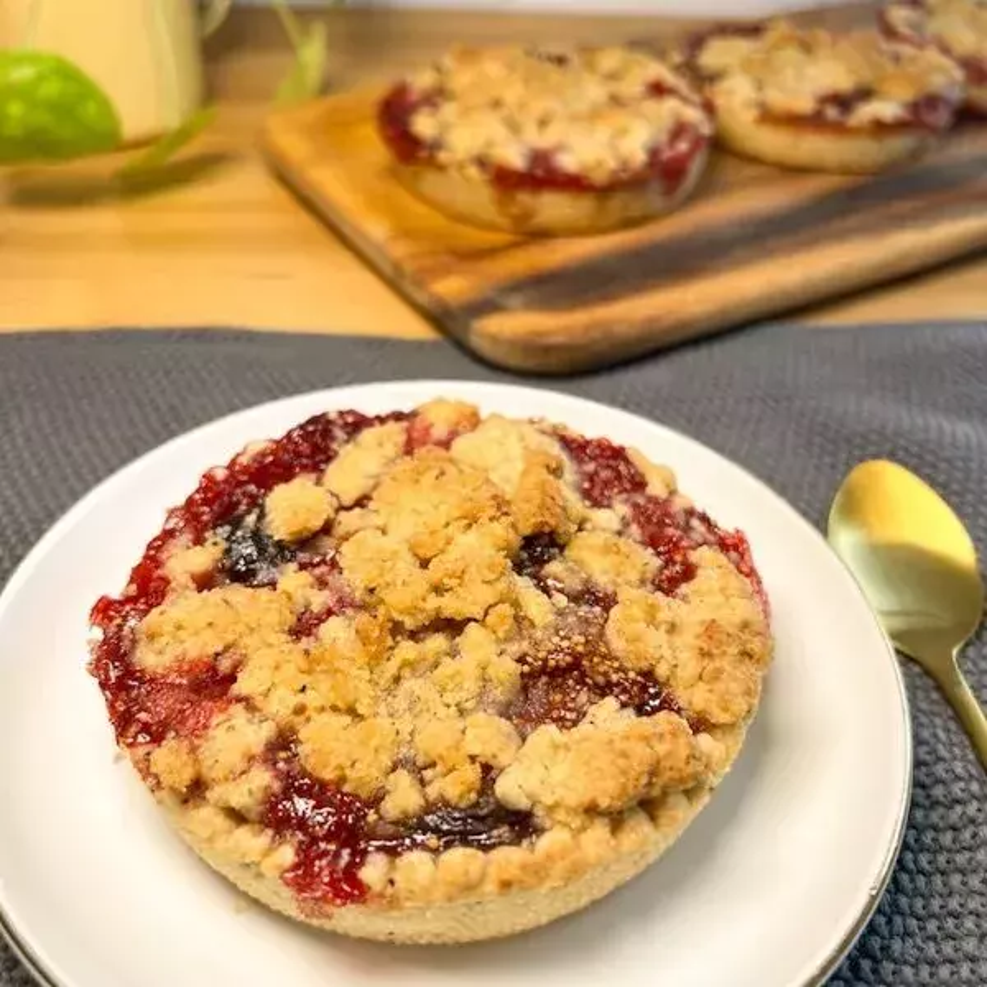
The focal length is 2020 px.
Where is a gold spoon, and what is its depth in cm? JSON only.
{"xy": [915, 574], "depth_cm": 35.9}
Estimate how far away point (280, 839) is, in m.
0.278
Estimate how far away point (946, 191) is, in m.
0.490
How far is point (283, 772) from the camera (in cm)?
28.3
